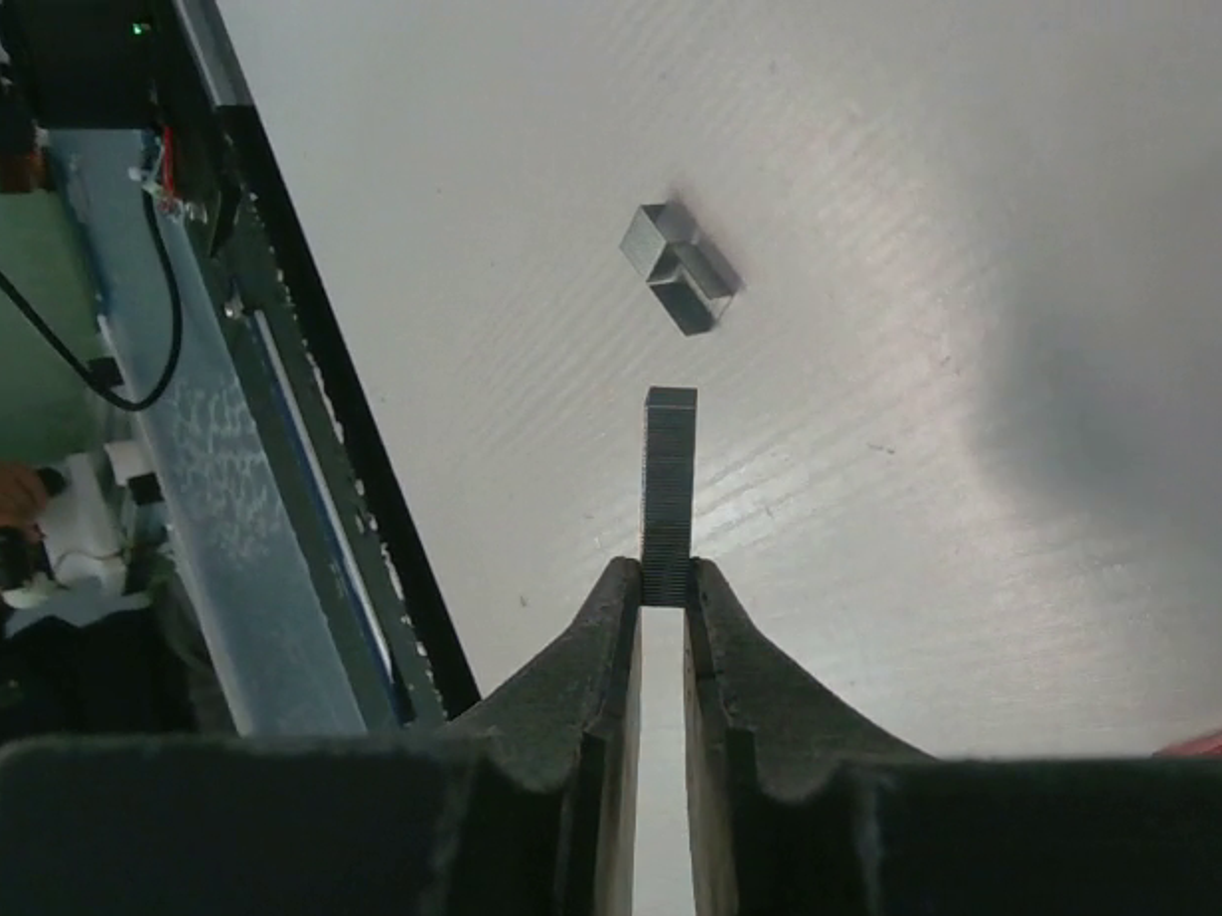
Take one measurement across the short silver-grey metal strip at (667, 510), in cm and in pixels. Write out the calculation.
Physical size ≈ 3.4 cm
Endpoints: (665, 604), (671, 388)
Size in the image = √((671 − 665)² + (604 − 388)²) = 216 px
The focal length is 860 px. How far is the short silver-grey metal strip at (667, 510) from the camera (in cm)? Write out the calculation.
Distance = focal length × physical size ÷ size in the image = 860 × 3.4 ÷ 216 = 13.5 cm
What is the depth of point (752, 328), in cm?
19.0
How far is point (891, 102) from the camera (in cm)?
15.1
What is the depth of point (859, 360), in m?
0.171
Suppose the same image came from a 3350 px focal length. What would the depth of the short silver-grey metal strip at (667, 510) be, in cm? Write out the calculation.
Distance = focal length × physical size ÷ size in the image = 3350 × 3.4 ÷ 216 = 52.7 cm
